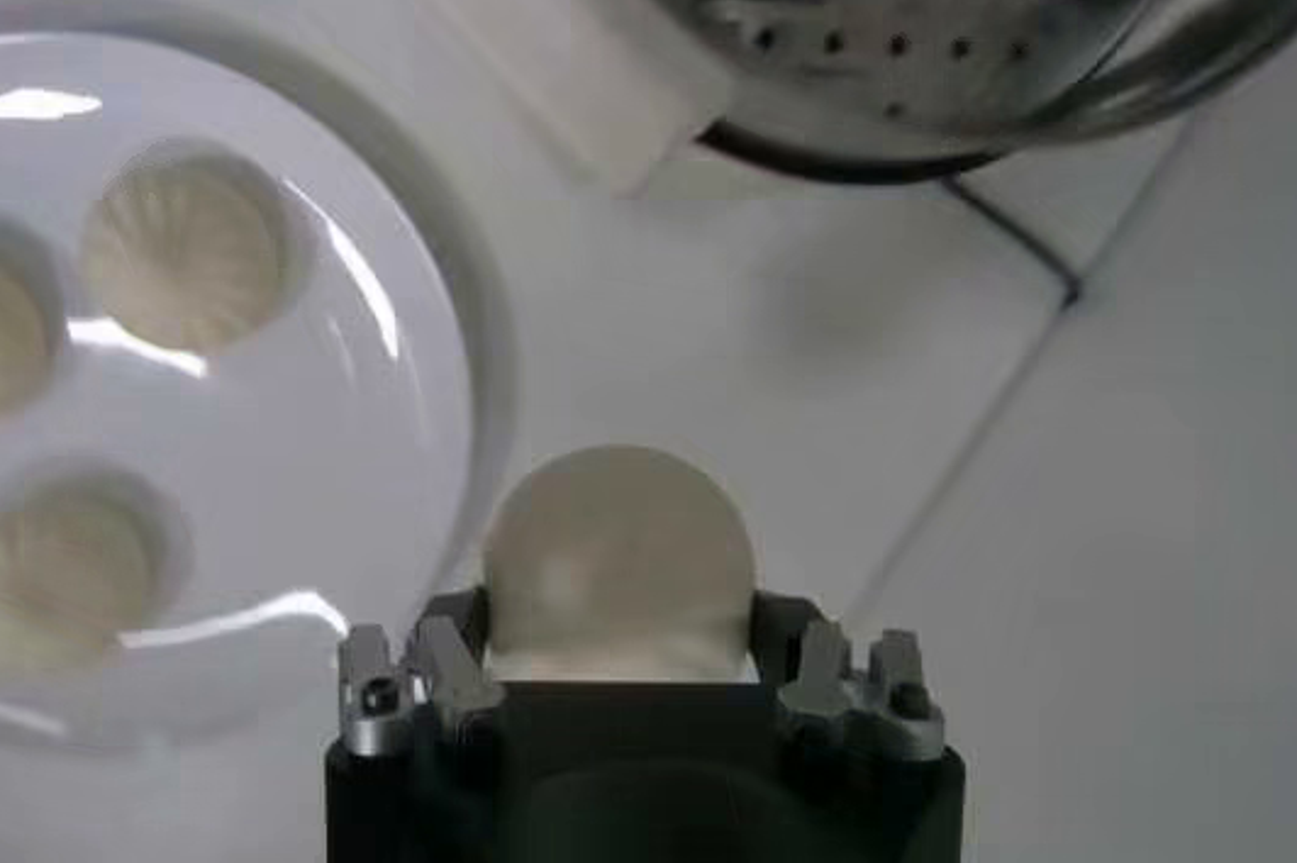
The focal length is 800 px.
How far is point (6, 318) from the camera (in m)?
0.373
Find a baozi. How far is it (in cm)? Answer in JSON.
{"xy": [615, 564], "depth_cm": 21.9}
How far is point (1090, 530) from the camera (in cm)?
54.8
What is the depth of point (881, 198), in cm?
46.6
